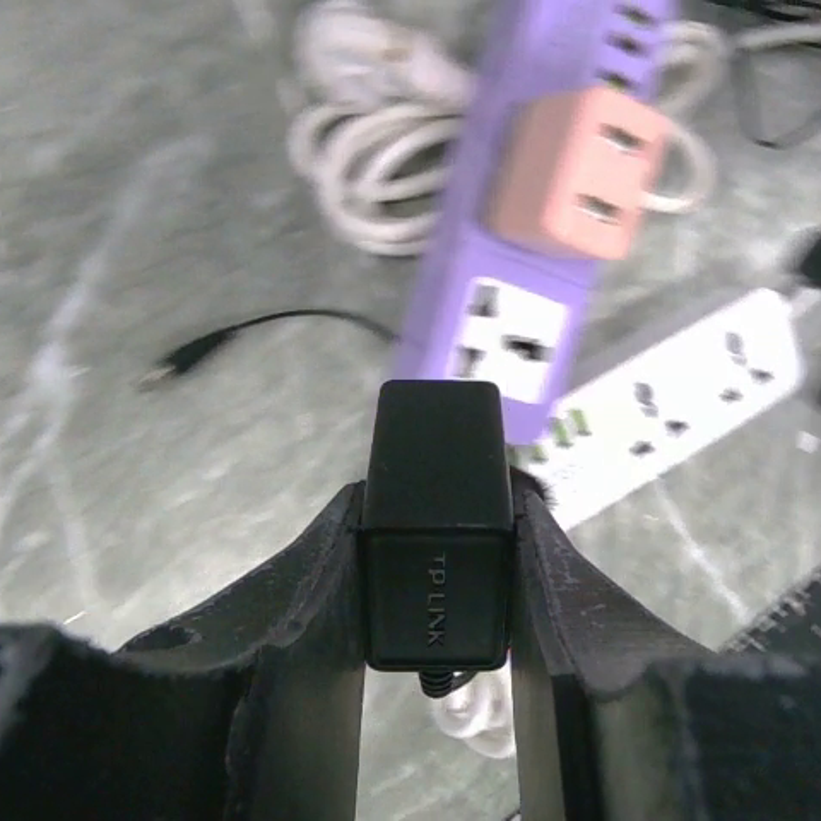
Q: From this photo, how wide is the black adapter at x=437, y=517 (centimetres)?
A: 2.4
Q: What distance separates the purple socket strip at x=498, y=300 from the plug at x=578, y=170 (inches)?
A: 2.2
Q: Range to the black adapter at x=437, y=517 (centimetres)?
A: 11.8
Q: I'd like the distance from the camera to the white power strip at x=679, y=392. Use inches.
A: 12.0
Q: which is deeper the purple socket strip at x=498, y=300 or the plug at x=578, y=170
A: purple socket strip
